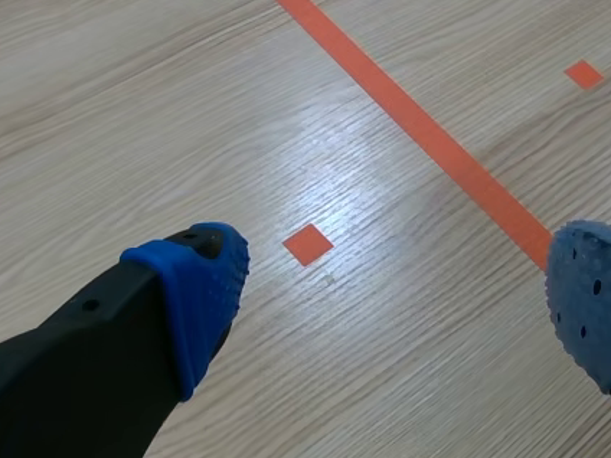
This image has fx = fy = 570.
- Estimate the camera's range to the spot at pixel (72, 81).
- 37 centimetres
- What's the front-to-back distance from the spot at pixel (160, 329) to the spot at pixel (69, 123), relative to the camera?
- 25 centimetres
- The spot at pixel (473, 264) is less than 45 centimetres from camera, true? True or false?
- True
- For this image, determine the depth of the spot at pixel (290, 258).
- 30 centimetres
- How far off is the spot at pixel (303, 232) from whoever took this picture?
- 31 centimetres
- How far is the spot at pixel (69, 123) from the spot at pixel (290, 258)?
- 17 centimetres
